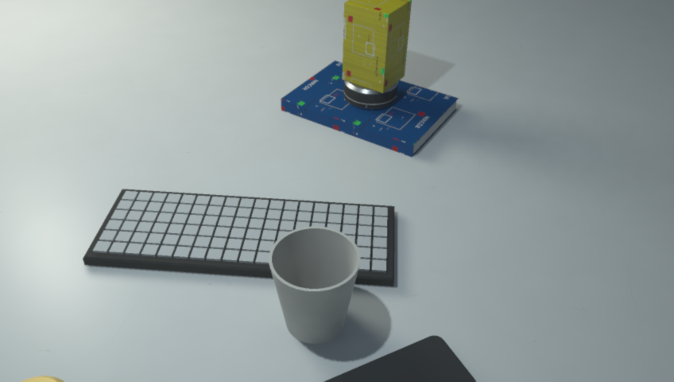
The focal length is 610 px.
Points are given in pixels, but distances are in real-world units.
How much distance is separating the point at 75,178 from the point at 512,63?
0.777m

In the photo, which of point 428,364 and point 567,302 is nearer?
point 428,364

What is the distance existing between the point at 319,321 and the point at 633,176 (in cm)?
53.4

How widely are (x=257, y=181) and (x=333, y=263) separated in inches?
9.47

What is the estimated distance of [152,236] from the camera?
28.77 inches

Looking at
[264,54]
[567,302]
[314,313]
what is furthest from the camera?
[264,54]

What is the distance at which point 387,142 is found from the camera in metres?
0.908

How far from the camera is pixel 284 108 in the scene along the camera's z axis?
0.988m

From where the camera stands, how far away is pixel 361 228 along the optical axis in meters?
0.748

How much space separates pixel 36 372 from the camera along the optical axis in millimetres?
601

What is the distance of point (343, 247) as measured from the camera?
2.066 feet

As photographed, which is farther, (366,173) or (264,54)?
(264,54)

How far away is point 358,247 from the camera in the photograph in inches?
28.62

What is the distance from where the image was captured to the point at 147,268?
0.709 metres

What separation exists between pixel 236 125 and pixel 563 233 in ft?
1.650

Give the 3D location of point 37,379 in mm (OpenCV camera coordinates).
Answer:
(-215, 135, 441)

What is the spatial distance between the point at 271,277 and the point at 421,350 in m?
0.190

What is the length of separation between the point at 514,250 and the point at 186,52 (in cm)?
71.9

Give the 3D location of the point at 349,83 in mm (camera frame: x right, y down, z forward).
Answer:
(19, -167, 952)

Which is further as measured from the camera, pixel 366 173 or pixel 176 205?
pixel 366 173

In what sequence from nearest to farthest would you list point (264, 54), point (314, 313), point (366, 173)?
point (314, 313)
point (366, 173)
point (264, 54)

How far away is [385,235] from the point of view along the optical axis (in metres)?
0.740

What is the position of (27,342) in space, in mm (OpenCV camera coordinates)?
(-317, 155, 629)
